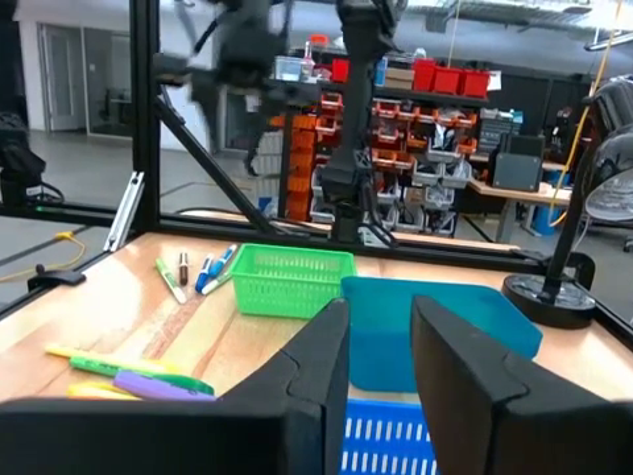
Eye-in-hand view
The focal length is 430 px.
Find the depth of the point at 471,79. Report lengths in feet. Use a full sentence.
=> In this image, the depth of the point at 471,79 is roughly 6.7 feet.
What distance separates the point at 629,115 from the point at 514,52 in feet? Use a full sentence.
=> Taking depth into account, the point at 629,115 and the point at 514,52 are 13.5 feet apart.
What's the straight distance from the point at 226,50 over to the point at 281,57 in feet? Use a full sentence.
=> The direct distance between the point at 226,50 and the point at 281,57 works out to 0.2 feet.
